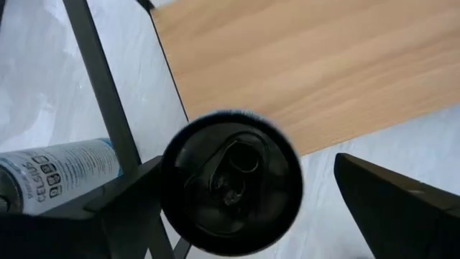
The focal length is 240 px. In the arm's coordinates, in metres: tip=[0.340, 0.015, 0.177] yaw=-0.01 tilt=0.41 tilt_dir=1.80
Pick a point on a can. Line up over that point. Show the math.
Can: pixel (230, 183)
Going straight down, the gripper lands at: (251, 170)
Offset right in the picture ≈ -0.007 m
Offset up in the picture ≈ -0.001 m
Picture right, in the arm's axes = (cos(yaw), sin(yaw)) = (cos(-0.01), sin(-0.01)) = (1.000, -0.010)
Picture up, in the arm's axes = (-sin(yaw), cos(yaw)) = (0.010, 1.000)
Move = offset right × picture right + offset up × picture up = -0.007 × (1.000, -0.010) + (-0.001) × (0.010, 1.000) = (-0.007, -0.001) m
New position = tip + move = (0.340, 0.015) + (-0.007, -0.001) = (0.333, 0.014) m
Distance to move = √((-0.007)² + (-0.001)²) = 0.007 m
Lined up before moving (within 0.02 m)? 0.007 < 0.02, so yes
